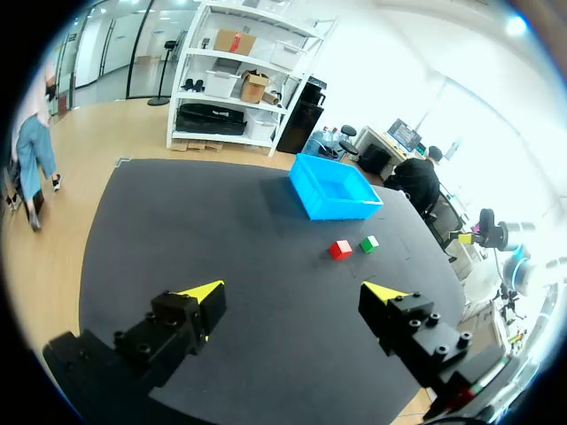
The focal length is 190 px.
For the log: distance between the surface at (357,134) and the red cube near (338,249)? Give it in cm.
274.6cm.
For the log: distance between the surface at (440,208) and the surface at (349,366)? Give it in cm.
193.1cm.
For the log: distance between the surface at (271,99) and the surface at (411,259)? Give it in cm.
172.5cm.
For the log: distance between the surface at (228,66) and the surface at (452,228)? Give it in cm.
240.8cm.
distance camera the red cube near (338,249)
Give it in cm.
35.9cm.
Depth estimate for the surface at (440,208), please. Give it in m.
1.468m.
